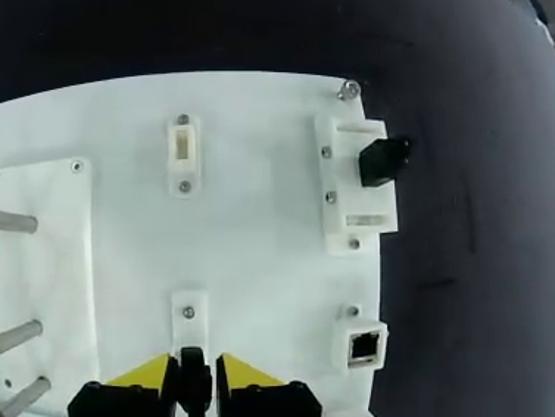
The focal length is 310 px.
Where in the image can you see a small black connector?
(193, 367)

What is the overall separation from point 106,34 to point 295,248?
0.535ft

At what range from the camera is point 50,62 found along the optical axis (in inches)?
5.36

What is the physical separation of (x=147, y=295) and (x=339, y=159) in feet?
0.336

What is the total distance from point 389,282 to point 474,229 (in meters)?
0.081

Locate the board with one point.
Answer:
[256, 227]

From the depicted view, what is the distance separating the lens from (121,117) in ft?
0.437

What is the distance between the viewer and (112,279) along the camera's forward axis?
123 mm

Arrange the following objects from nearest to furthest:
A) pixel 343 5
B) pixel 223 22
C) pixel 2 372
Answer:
1. pixel 2 372
2. pixel 223 22
3. pixel 343 5

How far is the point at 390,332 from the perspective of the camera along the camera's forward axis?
0.159 metres

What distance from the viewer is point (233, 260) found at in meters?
0.136

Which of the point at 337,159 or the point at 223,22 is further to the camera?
the point at 223,22

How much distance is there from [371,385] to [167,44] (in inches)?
8.84

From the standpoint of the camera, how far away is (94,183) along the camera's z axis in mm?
126

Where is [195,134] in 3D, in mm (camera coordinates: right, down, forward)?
(-34, -32, 129)

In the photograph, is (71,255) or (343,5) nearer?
(71,255)

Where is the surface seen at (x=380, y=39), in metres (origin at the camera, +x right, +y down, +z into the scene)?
(0.076, -0.116, 0.185)

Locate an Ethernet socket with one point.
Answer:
(362, 341)

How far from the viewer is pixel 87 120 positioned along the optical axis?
0.129 meters

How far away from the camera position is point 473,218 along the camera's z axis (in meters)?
0.182
